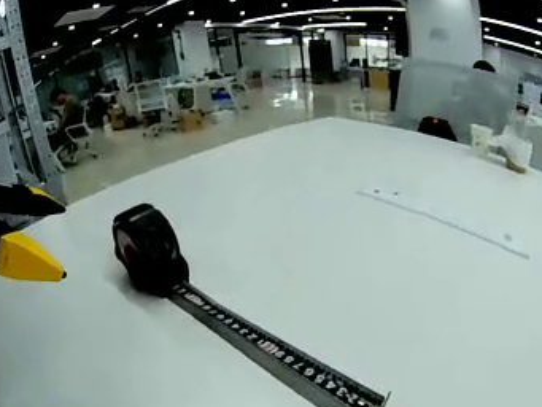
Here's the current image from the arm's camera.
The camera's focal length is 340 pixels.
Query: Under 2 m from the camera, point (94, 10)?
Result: nope
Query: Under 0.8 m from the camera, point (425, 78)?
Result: nope
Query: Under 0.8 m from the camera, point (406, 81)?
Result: nope
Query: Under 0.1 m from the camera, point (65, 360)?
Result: nope
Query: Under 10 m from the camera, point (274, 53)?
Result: yep
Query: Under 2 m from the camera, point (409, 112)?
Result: yep
